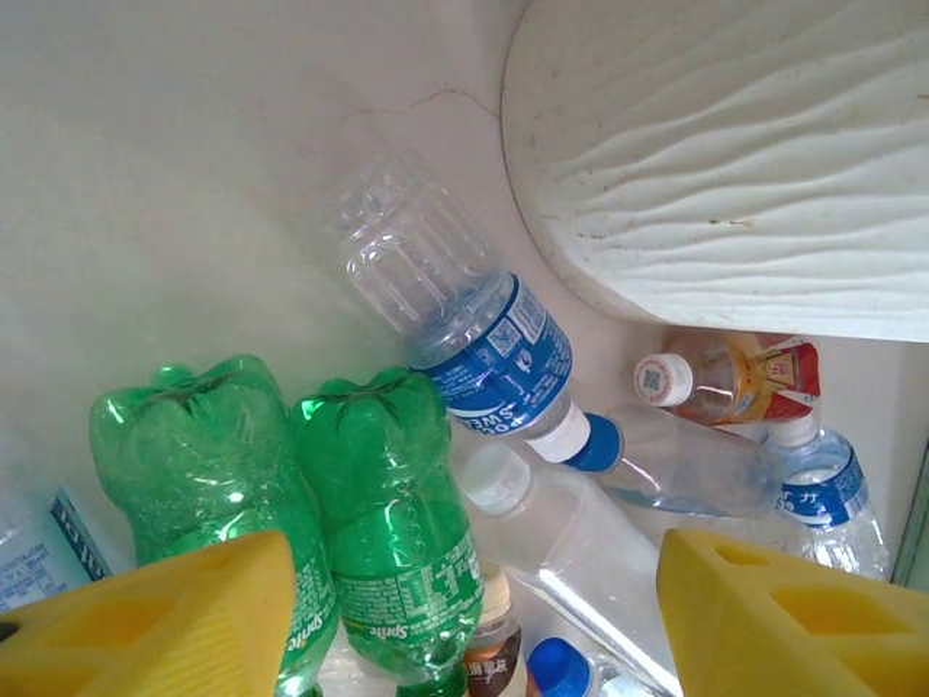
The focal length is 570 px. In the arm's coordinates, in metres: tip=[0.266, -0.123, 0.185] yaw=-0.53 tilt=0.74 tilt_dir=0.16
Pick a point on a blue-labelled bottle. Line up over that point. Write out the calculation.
Blue-labelled bottle: pixel (465, 327)
Spot straight below the gripper: (274, 454)
Offset right in the picture ≈ 0.075 m
Offset up in the picture ≈ 0.042 m
Picture right, in the arm's axes = (cos(yaw), sin(yaw)) = (cos(-0.53), sin(-0.53)) = (0.863, -0.506)
Picture up, in the arm's axes = (-sin(yaw), cos(yaw)) = (0.506, 0.863)
Move = offset right × picture right + offset up × picture up = 0.075 × (0.863, -0.506) + 0.042 × (0.506, 0.863) = (0.086, -0.002) m
Goal = tip + move = (0.266, -0.123) + (0.086, -0.002) = (0.352, -0.125) m
Distance to move = √(0.086² + (-0.002)²) = 0.086 m
Lined up before the move (within 0.02 m)? 0.086 ≥ 0.02, so no
